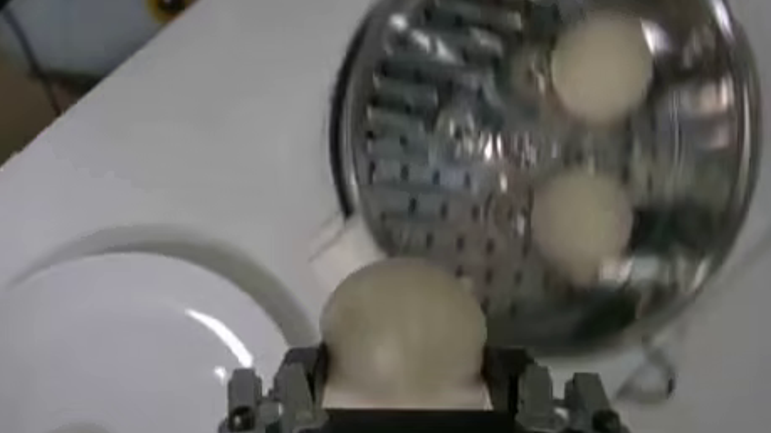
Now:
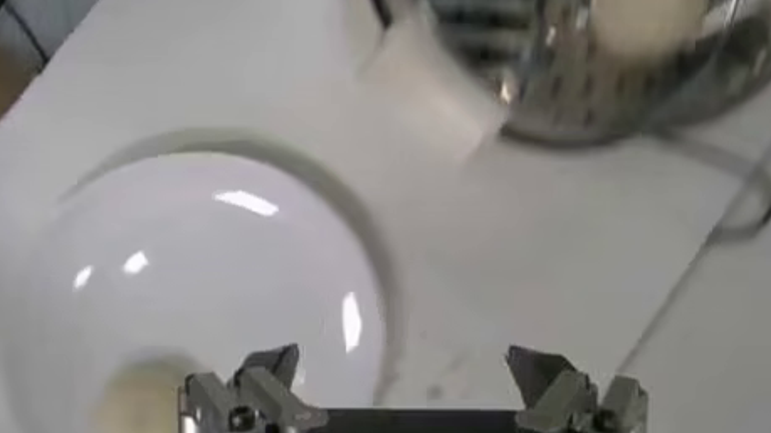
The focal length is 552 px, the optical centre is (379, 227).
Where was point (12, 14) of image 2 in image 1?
[11, 22]
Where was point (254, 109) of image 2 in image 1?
[217, 219]
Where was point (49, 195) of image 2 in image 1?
[4, 268]
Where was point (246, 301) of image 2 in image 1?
[175, 395]
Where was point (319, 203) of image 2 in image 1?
[261, 320]
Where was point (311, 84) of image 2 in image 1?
[275, 204]
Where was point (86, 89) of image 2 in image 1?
[59, 175]
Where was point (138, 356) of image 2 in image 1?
[61, 432]
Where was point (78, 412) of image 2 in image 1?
out of view
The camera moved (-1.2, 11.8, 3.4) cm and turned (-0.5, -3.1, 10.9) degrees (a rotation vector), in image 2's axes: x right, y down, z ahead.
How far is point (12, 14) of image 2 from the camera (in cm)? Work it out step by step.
Same point in image 1: (11, 22)
Lens distortion: small
With the camera's turn undone = (11, 22) rotated by (0.5, 3.1, -10.9) degrees = (21, 92)
Parallax in y = 92 - 14 = 78 px
Pixels from centre = 92 - 227 = -135 px
Depth = (focal length · move down - pixels from centre · move ahead) / parallax = (552 · 11.8 - (-135) · 3.4) / 78 = (6513.6 - (-459)) / 78 = 6972.6 / 78 = 89.4 cm
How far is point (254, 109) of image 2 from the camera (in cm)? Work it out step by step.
Same point in image 1: (217, 219)
Lens distortion: small
With the camera's turn undone = (217, 219) rotated by (0.5, 3.1, -10.9) degrees = (250, 242)
Parallax in y = 242 - 109 = 133 px
Pixels from centre = 242 - 227 = 15 px
Depth = (focal length · move down - pixels from centre · move ahead) / parallax = (552 · 11.8 - 15 · 3.4) / 133 = (6513.6 - 51) / 133 = 6462.6 / 133 = 48.6 cm
